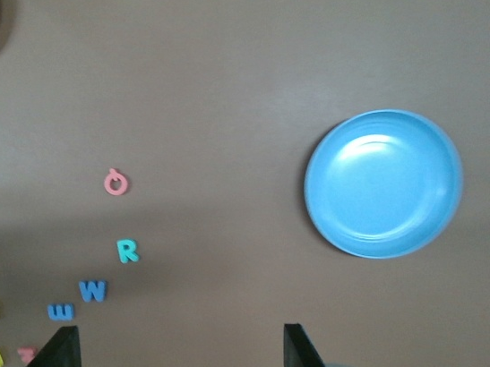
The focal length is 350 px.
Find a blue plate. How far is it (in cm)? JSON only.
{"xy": [383, 180], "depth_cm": 47.1}
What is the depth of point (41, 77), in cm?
48.9
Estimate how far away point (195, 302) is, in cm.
51.9
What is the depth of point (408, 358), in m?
0.507
